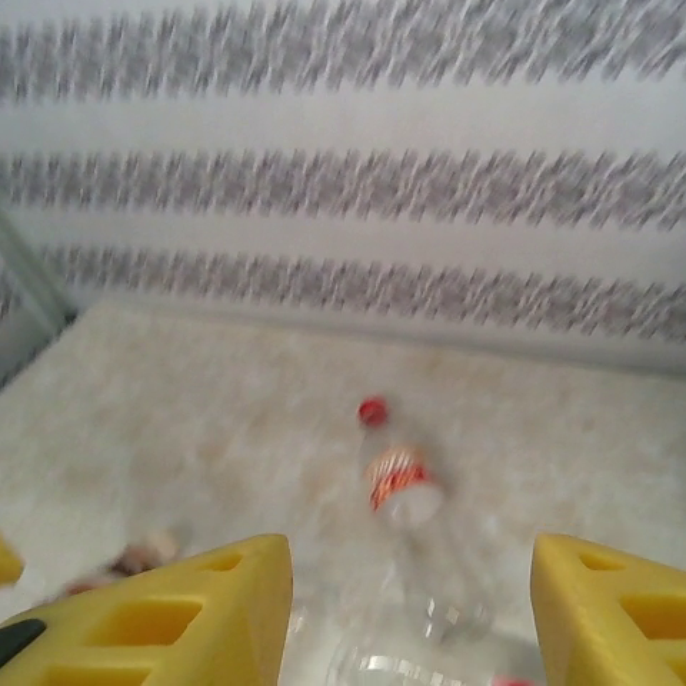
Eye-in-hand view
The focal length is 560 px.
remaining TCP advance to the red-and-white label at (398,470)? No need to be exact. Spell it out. thirty-two centimetres
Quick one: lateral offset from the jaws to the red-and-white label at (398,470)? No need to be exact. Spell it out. left by one centimetre
